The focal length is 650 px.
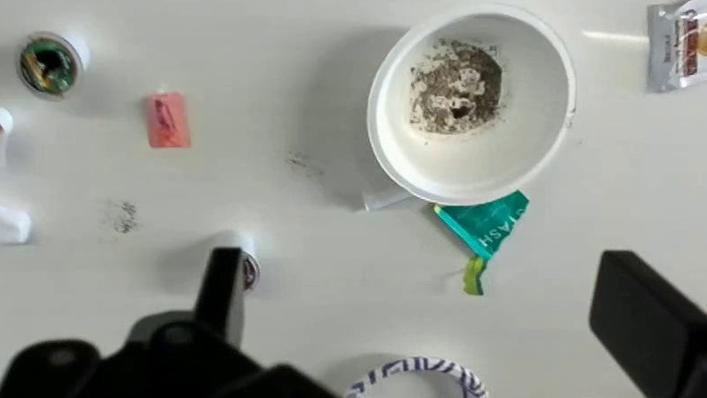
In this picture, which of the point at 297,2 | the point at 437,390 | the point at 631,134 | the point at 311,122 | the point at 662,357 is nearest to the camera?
the point at 662,357

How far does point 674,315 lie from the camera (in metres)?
0.13

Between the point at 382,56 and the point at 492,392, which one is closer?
the point at 382,56

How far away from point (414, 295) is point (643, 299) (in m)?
0.48

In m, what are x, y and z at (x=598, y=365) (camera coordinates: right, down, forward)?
(0.243, 0.166, 0.673)

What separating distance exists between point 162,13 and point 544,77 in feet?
0.96

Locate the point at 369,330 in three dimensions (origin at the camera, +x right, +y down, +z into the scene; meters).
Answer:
(0.015, 0.127, 0.632)

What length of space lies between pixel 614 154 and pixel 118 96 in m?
0.42

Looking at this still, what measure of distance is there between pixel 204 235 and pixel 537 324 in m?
0.33

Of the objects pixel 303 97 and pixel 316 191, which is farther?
pixel 316 191

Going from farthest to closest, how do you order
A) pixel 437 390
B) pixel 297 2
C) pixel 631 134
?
pixel 437 390 > pixel 631 134 > pixel 297 2

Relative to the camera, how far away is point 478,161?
1.790 ft

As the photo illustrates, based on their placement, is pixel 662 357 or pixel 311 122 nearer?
pixel 662 357

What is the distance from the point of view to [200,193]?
55.2cm

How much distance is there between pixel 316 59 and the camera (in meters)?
0.52

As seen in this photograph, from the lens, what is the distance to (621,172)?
58.6cm

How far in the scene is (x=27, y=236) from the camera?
549mm

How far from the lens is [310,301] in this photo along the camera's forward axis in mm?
611

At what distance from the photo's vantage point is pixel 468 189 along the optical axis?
52.5 cm

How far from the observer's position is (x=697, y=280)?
64.0cm

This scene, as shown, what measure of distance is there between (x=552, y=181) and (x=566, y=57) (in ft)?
0.44

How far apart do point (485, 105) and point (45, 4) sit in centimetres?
35.2

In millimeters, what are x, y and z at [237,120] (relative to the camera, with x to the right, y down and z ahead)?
(-95, -64, 529)
